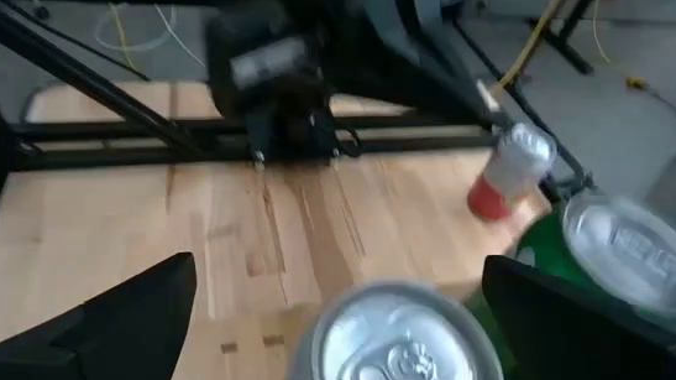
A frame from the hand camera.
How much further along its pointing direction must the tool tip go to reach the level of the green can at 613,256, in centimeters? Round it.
4

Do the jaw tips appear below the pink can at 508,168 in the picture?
Yes

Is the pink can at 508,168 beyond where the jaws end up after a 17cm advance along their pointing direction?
Yes

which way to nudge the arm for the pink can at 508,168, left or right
right

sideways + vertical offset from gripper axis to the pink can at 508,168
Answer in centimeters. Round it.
right: 23, down: 8

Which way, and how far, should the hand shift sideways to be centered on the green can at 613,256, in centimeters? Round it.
right: 10

